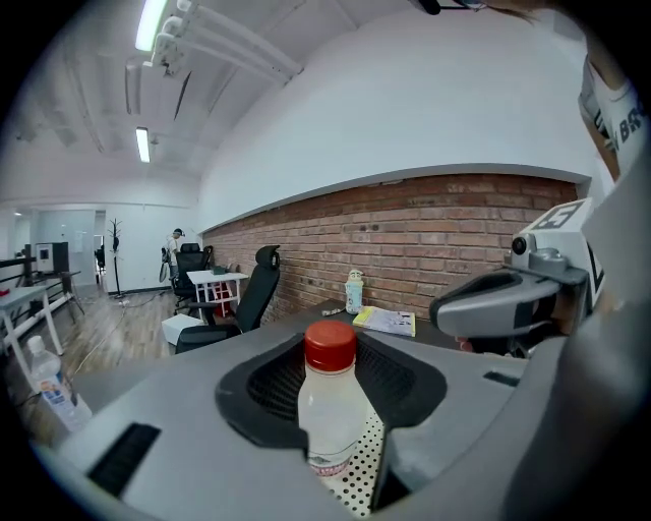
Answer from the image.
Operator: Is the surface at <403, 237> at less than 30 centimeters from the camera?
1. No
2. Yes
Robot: 1
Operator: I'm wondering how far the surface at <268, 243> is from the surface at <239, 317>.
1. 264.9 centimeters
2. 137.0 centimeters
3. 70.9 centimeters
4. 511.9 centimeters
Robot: 3
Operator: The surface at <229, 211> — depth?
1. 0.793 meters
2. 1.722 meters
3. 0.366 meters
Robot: 2
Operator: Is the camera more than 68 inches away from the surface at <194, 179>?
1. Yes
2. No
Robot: 1
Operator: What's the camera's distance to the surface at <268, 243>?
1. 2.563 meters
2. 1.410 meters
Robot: 2
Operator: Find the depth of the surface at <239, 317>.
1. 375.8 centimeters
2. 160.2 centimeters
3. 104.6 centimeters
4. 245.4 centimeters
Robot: 3
